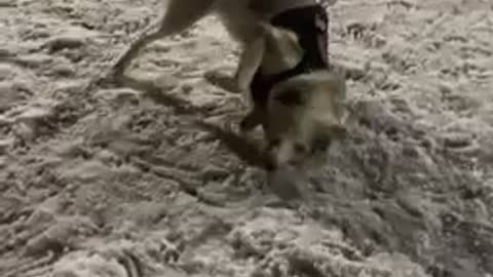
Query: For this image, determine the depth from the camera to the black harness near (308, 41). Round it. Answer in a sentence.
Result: Along the camera's viewing axis, the black harness near (308, 41) is 336 centimetres out.
